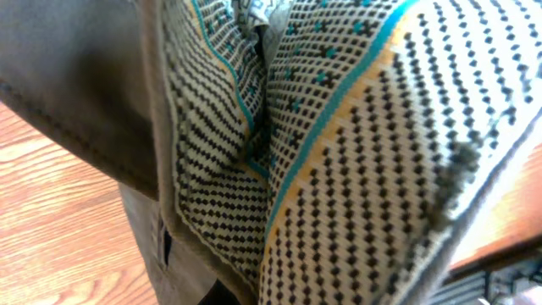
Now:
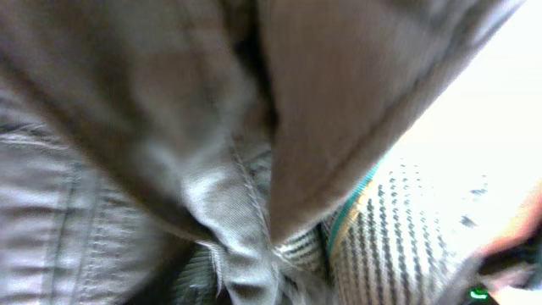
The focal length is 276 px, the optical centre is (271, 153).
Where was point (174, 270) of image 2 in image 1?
on the gripper
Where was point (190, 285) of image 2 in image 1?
on the gripper
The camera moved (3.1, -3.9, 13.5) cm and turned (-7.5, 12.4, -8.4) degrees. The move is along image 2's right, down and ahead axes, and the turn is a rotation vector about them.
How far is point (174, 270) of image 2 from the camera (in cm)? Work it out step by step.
Match in image 1: it moves with the camera, so can't triangulate
Depth ≈ 6.7 cm
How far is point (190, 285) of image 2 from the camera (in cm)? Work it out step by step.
Match in image 1: it moves with the camera, so can't triangulate
Depth ≈ 7.5 cm
